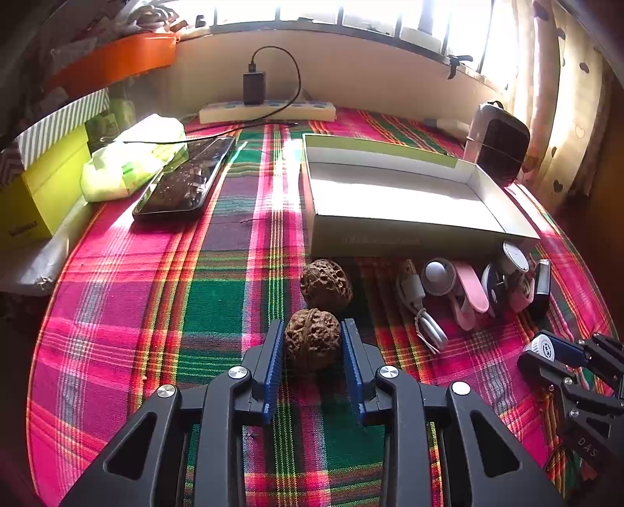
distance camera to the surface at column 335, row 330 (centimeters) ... 10.9
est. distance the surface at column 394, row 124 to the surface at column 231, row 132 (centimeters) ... 35.6
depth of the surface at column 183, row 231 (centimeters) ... 17.3
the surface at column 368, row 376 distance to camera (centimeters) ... 7.6
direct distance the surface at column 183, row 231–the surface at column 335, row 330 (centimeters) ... 14.3
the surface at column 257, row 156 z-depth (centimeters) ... 25.9
